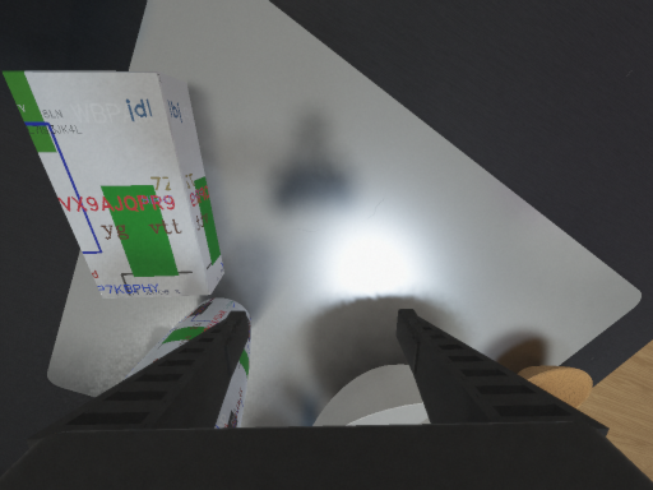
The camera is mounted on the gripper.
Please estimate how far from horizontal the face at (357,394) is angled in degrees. 65 degrees.
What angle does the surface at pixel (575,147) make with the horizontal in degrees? 0 degrees.
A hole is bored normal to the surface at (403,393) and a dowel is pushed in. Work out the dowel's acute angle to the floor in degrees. 13 degrees.
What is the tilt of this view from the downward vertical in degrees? 24 degrees.
